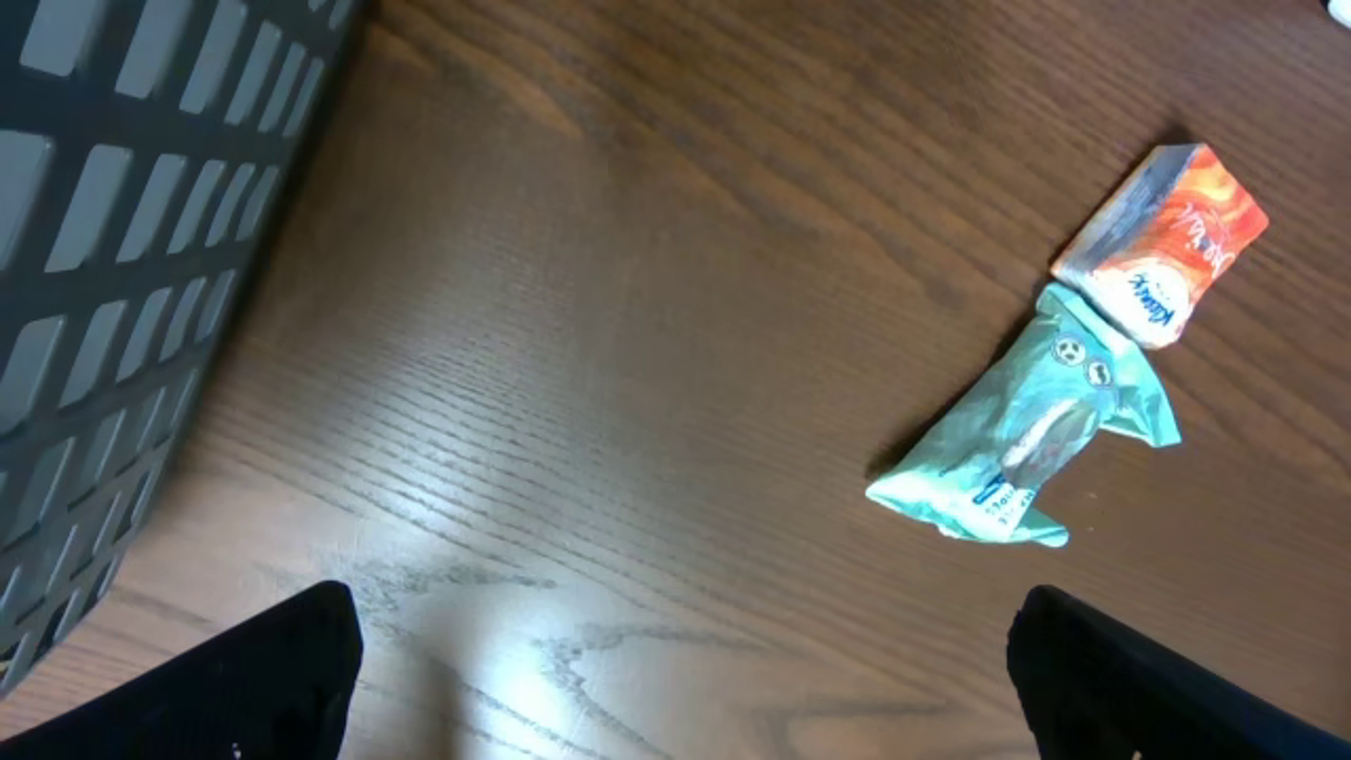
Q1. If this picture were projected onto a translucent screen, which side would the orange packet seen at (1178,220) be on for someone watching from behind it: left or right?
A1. left

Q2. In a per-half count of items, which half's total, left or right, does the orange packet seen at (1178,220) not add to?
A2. left

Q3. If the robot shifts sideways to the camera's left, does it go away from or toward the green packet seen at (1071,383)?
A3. away from

